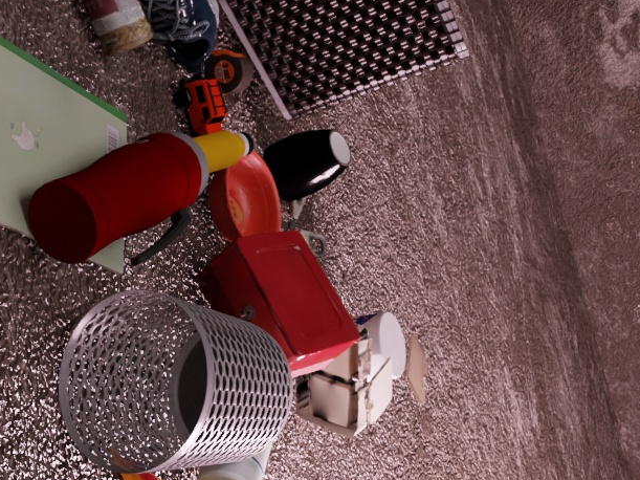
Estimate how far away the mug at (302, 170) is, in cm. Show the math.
Edges: (273, 177), (348, 145)
Actual span across the view ≈ 11.1 cm
Apparent span = √((348 − 273)² + (177 − 145)²) = 82 px
Focal length ≈ 960 px
Distance = focal length × actual span ÷ apparent span = 960 × 11.1 ÷ 82 = 130.0 cm
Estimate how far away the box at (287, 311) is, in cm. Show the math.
Edges: (232, 242), (325, 365)
Actual span across the view ≈ 17.4 cm
Apparent span = √((325 − 232)² + (365 − 242)²) = 154 px
Distance = focal length × actual span ÷ apparent span = 960 × 17.4 ÷ 154 = 108.5 cm
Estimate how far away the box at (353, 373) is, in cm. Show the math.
Edges: (414, 333), (325, 428)
Actual span across the view ≈ 16.2 cm
Apparent span = √((414 − 325)² + (428 − 333)²) = 130 px
Distance = focal length × actual span ÷ apparent span = 960 × 16.2 ÷ 130 = 119.6 cm
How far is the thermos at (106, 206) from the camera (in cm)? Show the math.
Edges: (32, 236), (201, 151)
Actual span across the view ≈ 18.1 cm
Apparent span = √((201 − 32)² + (236 − 151)²) = 189 px
Distance = focal length × actual span ÷ apparent span = 960 × 18.1 ÷ 189 = 91.9 cm
